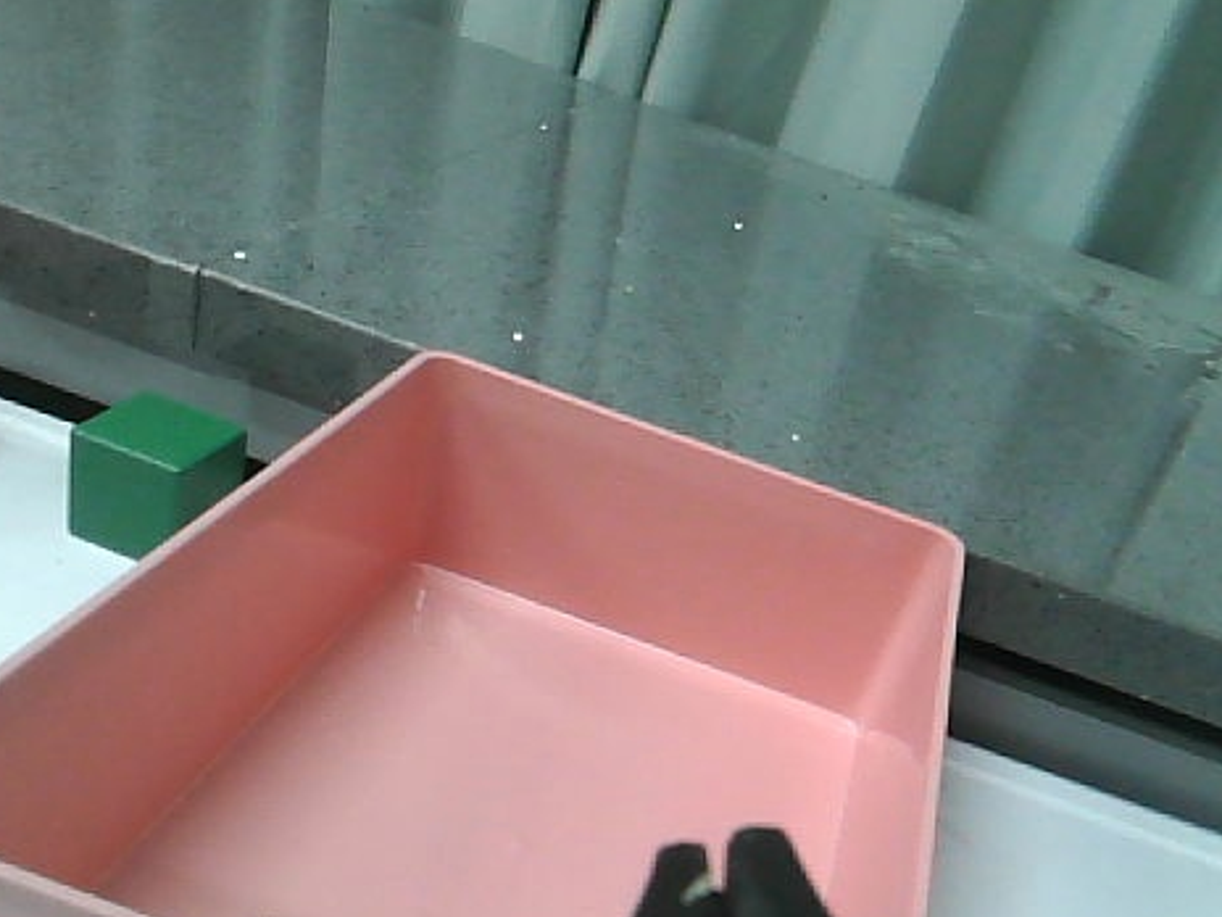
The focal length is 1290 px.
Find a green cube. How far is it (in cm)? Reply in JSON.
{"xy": [156, 459], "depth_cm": 50.9}
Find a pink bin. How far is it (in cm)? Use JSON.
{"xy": [275, 860], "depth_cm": 41.1}
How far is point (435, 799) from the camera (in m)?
0.453
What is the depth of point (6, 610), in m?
0.489
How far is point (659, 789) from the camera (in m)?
0.490
